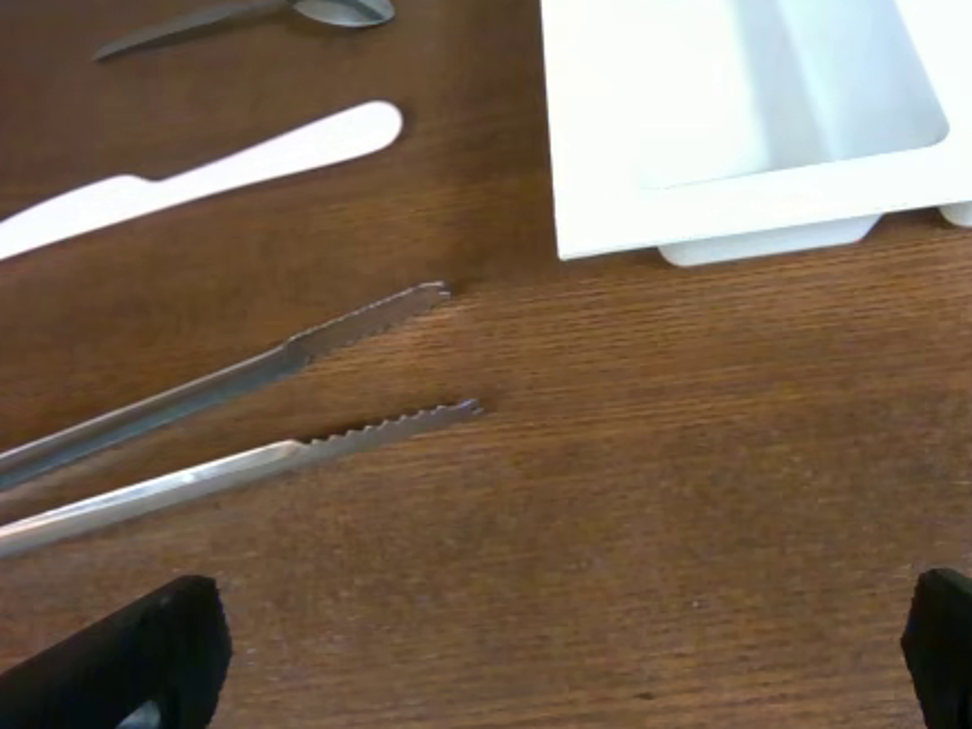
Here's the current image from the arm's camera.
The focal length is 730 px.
Input: Quick one, camera's view: which side of the thin metal utensil at [284, 455] is farther from the gripper, right or left?
Output: left
Input: Pulling the spoon at [337, 1] to centre it in the picture: is the trailing edge its left or right side?
Output: left
Input: If this image were displayed mirrored, would the thin metal utensil at [284, 455] show up on the right or left half?
Output: right
Input: If the photo were flipped upside down, which of the spoon at [337, 1] or the white plastic knife at [348, 134] would end up nearer the top edge?
Output: the white plastic knife
Input: Suppose a robot must pull the spoon at [337, 1], not push it, so it ends up further off-centre in the image. Which side of the spoon at [337, 1] should the gripper hold, right or left?
Output: left
Input: Which edge of the white plastic knife at [348, 134], left or right as the camera sees it, should a person grab to hold it at the end farthest from the gripper?
Output: left
